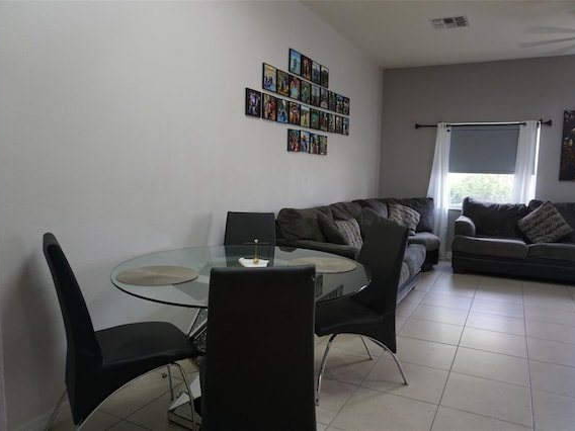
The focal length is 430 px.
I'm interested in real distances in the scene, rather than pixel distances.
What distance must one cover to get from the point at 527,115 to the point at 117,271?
222 inches

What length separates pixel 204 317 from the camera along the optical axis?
2464 mm

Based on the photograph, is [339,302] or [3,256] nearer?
[3,256]

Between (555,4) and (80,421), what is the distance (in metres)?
4.74

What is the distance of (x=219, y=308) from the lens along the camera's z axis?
136 cm

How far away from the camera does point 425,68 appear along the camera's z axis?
20.4 ft

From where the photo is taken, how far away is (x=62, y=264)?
161cm

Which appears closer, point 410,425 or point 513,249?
point 410,425

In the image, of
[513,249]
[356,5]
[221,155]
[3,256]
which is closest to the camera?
[3,256]

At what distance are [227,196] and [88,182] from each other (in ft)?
3.82

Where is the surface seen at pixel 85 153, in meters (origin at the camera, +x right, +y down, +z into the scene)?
(-1.01, -0.31, 2.14)

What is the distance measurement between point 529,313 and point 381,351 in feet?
5.87

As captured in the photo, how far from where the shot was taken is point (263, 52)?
349 cm

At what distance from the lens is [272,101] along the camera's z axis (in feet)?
12.0

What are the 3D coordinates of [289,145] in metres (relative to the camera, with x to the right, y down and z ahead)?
(0.02, -0.65, 3.94)

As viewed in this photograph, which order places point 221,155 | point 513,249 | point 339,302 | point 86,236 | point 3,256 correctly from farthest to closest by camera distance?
point 513,249 > point 221,155 > point 339,302 > point 86,236 > point 3,256

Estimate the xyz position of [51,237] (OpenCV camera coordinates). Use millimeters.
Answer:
(-971, 89, 1773)

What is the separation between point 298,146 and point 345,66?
162cm

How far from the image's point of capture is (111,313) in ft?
7.76

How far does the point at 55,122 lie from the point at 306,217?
2148mm

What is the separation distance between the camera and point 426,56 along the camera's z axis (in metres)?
5.64

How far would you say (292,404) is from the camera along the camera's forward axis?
57.7 inches

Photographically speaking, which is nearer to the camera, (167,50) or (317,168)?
(167,50)
